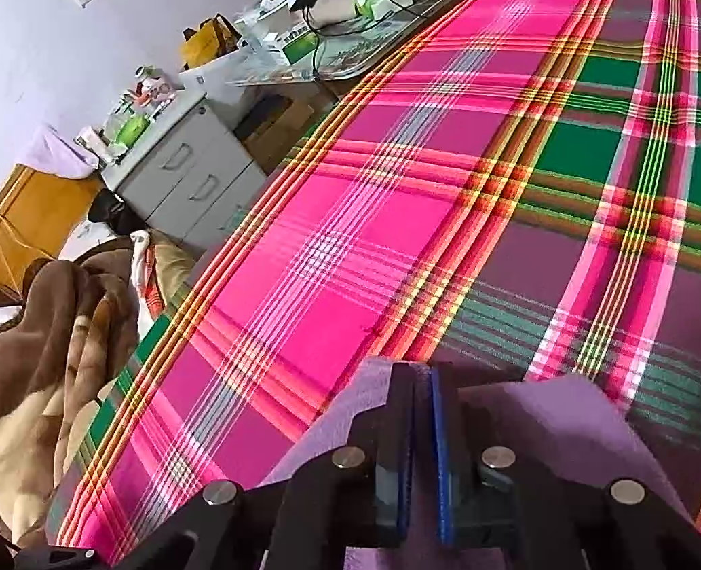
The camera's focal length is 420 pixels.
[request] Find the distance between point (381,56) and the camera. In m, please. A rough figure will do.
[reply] about 0.67m
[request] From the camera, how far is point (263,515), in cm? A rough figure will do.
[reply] about 7cm
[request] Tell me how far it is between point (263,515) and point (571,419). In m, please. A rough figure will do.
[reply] about 0.08m
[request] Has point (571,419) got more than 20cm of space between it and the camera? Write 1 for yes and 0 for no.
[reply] 0
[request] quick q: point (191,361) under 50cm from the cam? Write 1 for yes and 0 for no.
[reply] 1
